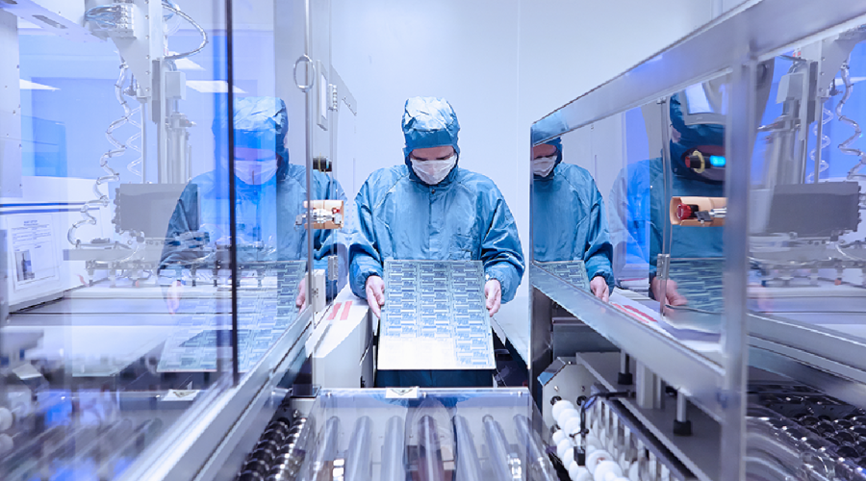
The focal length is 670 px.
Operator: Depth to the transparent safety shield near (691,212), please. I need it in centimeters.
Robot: Around 163.2 cm.
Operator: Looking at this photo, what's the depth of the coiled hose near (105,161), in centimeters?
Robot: Maybe 185.4 cm.
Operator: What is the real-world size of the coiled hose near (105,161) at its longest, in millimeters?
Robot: It's 516 mm long.
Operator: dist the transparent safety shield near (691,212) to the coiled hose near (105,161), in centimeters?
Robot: It comes to 155.4 cm.
